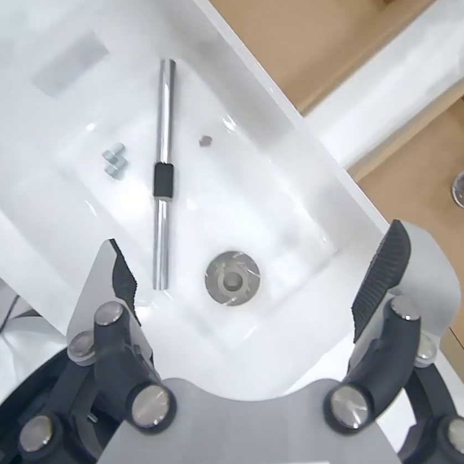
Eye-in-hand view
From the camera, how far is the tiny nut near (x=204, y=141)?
27.9 cm.

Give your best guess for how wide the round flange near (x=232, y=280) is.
5.5 cm.

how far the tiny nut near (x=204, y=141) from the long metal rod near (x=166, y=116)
4.4 cm.

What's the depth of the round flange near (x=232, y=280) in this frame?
27.3 cm.

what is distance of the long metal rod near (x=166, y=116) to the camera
26.9 cm.

